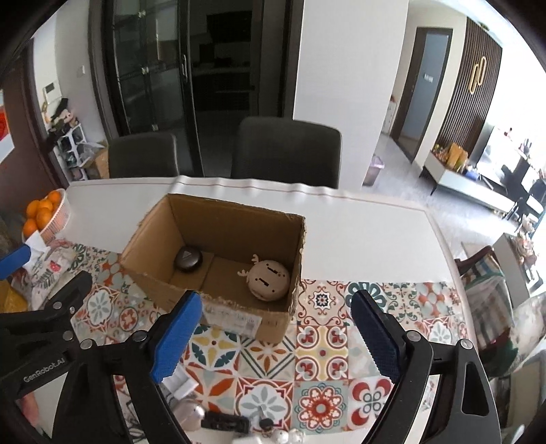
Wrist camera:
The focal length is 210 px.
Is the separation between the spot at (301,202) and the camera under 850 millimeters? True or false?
True

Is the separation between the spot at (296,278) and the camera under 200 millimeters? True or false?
False

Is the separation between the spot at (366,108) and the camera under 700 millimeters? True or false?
False

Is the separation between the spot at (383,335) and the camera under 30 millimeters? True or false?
False

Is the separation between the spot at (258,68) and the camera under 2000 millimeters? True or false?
True

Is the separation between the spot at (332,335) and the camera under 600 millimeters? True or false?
True

